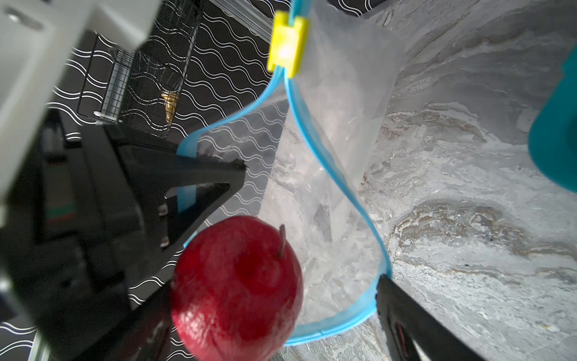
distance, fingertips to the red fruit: 1 in
